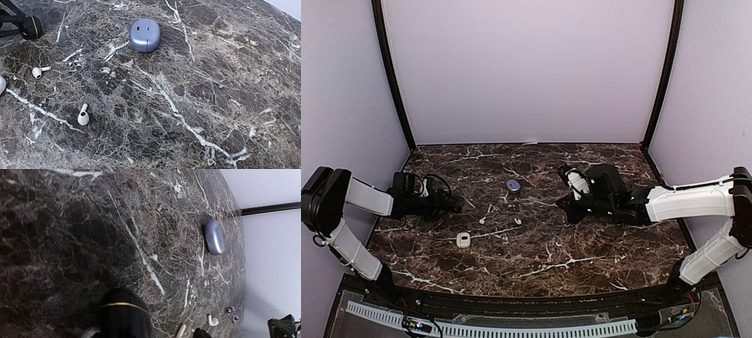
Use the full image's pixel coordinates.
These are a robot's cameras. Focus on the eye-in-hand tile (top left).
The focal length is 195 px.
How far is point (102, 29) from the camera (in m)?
0.34
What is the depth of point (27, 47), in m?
0.34
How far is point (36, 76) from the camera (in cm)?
29.1
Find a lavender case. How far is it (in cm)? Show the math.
Position in the image: (145, 35)
Edges: (129, 35), (160, 35)
Apparent size = 160 - 129 = 31 px
Physical size ≈ 4.7 cm
Depth = focal length · physical size / apparent size = 195 · 4.7 / 31 = 29.6 cm
